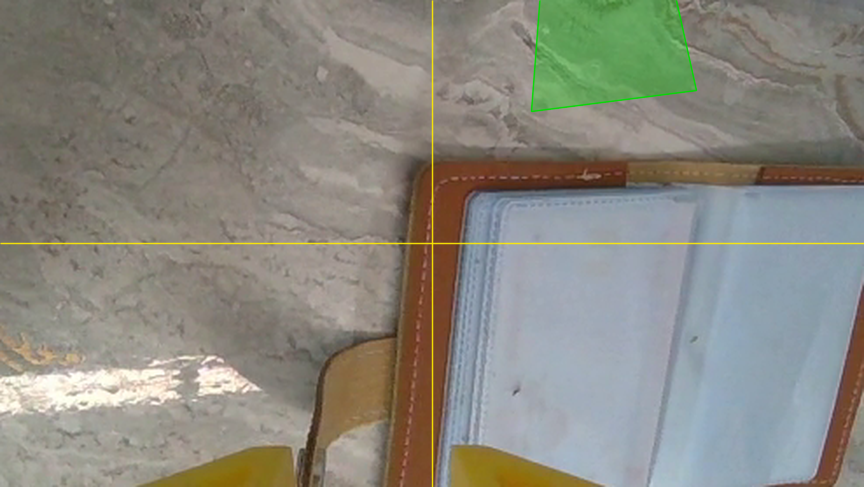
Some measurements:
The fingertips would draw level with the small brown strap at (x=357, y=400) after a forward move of 0.056 m.
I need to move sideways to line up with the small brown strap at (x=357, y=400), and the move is 0.003 m left.
